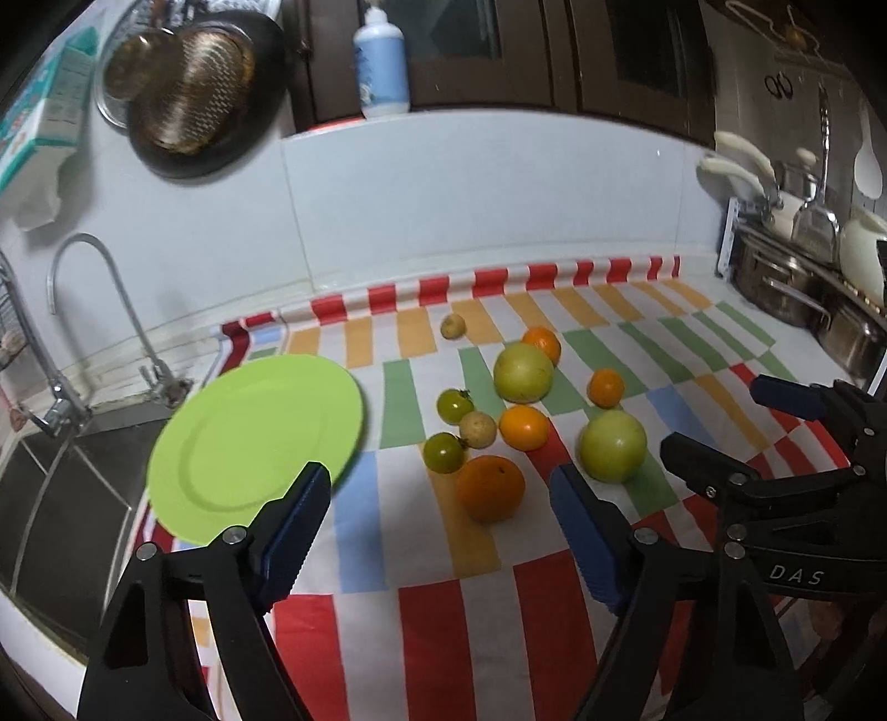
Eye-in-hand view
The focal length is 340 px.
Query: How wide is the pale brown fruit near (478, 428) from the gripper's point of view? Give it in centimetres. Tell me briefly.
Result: The pale brown fruit near (478, 428) measures 2.7 centimetres across.
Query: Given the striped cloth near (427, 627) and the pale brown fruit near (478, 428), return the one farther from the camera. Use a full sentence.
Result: As for the striped cloth near (427, 627) and the pale brown fruit near (478, 428), the farther away is the pale brown fruit.
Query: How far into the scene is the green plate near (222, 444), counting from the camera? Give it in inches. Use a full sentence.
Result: The z-distance from the camera to the green plate near (222, 444) is 10.4 inches.
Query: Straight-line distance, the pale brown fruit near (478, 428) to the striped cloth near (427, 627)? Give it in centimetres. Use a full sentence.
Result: Going straight from the pale brown fruit near (478, 428) to the striped cloth near (427, 627) covers 13.7 centimetres.
